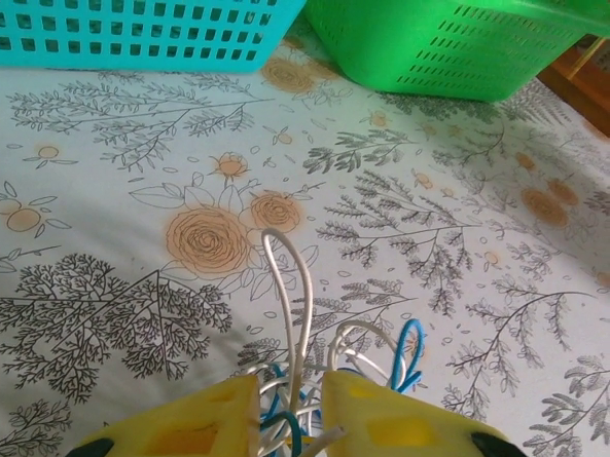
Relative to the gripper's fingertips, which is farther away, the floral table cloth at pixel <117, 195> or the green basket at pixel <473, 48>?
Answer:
the green basket
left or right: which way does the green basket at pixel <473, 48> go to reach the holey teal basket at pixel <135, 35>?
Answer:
left
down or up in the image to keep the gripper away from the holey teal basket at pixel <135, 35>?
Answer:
down
